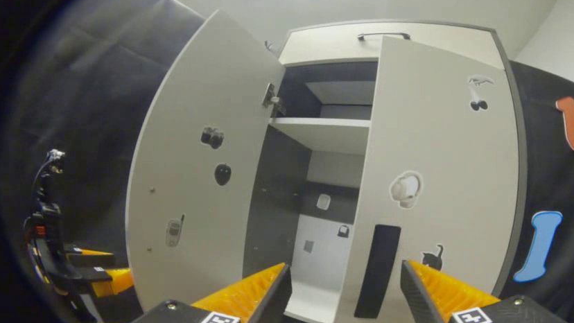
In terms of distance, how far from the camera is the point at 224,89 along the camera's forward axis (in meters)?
0.36

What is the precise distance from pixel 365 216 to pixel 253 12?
65.36 inches

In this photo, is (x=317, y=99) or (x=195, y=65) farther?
(x=317, y=99)

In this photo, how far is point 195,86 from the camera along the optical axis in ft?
1.00

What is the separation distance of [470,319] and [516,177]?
328 mm

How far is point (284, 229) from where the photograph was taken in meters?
0.62

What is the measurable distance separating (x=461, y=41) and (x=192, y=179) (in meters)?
0.60

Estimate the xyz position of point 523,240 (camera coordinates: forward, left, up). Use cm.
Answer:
(37.7, -75.9, -30.1)

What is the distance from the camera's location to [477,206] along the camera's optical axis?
0.719 feet

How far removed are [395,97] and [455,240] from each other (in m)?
0.24

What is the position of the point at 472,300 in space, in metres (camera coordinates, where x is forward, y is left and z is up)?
(0.060, -0.085, -0.079)

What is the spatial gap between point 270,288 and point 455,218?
0.852ft

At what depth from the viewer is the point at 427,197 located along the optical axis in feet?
0.78

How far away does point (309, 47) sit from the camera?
0.50m

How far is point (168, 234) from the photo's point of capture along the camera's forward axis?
27.4 centimetres

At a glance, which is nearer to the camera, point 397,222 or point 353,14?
point 397,222

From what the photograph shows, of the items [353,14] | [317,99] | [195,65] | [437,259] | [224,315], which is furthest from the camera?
[353,14]

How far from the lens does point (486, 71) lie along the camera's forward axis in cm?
23.9

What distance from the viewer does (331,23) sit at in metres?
0.50

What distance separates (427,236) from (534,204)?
2.048 feet

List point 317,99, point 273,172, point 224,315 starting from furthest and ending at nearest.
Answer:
point 317,99
point 273,172
point 224,315

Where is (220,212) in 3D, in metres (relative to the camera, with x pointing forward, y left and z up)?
(0.375, 0.122, -0.098)

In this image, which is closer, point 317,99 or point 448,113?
point 448,113
